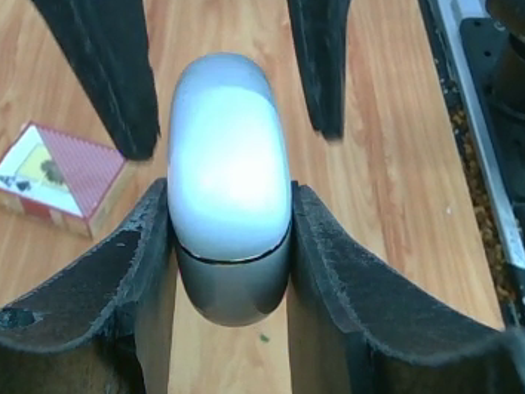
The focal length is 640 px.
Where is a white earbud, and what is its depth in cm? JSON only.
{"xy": [227, 144], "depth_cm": 11.1}
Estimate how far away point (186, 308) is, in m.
0.42
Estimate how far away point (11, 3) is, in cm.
62.8
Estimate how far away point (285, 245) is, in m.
0.11
